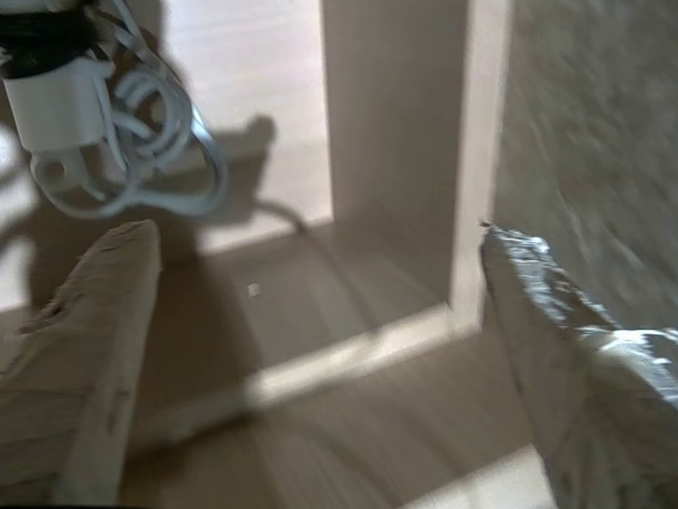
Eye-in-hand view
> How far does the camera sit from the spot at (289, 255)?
around 319 mm
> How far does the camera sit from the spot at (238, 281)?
around 299 mm
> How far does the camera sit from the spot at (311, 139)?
around 324 mm
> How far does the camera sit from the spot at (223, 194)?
around 307 mm
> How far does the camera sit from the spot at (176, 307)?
around 282 mm
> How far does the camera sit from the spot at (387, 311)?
around 274 mm
